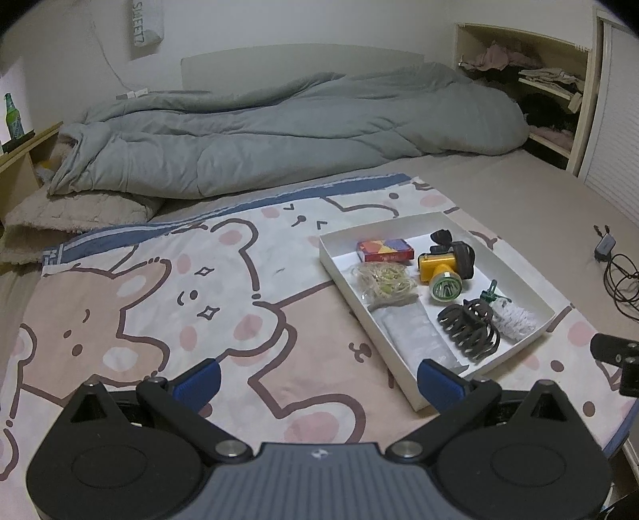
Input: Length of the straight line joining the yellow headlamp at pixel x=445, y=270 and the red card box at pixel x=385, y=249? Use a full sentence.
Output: distance from the yellow headlamp at pixel x=445, y=270 to the red card box at pixel x=385, y=249 is roughly 11.3 cm
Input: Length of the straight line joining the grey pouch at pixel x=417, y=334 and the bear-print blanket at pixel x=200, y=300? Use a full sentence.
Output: distance from the grey pouch at pixel x=417, y=334 to the bear-print blanket at pixel x=200, y=300 is roughly 34.0 cm
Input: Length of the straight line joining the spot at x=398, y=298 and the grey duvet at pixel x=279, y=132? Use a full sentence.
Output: distance from the spot at x=398, y=298 to the grey duvet at pixel x=279, y=132 is roughly 61.6 cm
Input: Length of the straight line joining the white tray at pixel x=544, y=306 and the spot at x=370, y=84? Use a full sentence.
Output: distance from the white tray at pixel x=544, y=306 to the spot at x=370, y=84 is roughly 105.0 cm
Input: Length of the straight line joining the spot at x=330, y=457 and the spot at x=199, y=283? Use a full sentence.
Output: distance from the spot at x=330, y=457 to the spot at x=199, y=283 is roughly 48.6 cm
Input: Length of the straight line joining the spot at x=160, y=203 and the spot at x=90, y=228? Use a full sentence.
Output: distance from the spot at x=160, y=203 to the spot at x=90, y=228 is roughly 23.1 cm
